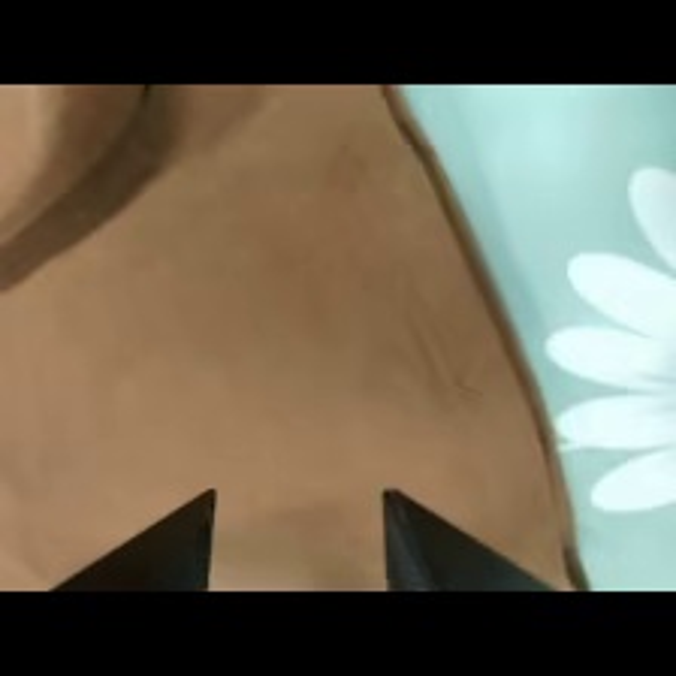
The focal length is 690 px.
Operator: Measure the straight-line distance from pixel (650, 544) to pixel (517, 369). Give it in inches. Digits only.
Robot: 2.3
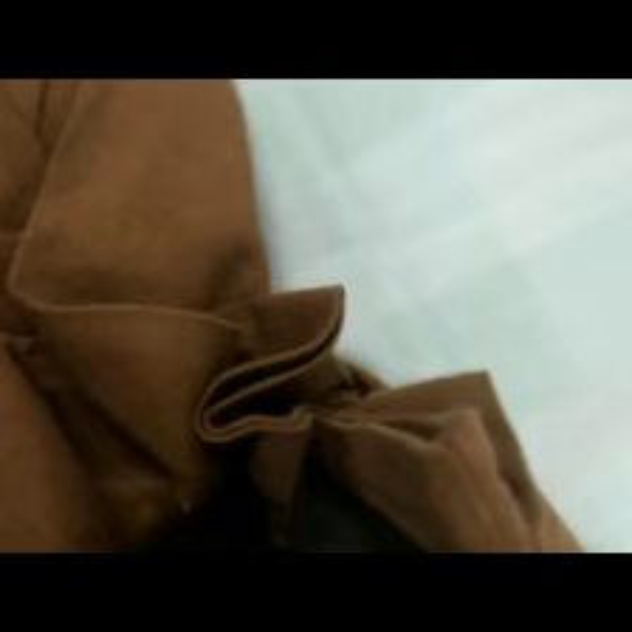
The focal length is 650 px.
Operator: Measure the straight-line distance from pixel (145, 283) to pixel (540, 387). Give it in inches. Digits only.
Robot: 4.3
